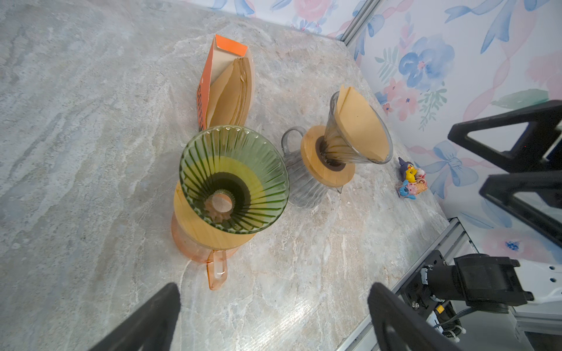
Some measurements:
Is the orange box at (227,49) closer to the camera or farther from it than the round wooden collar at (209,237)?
Farther
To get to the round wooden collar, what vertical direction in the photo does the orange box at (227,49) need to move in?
Down
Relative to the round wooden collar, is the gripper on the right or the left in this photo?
Right
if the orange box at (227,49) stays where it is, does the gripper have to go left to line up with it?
Yes
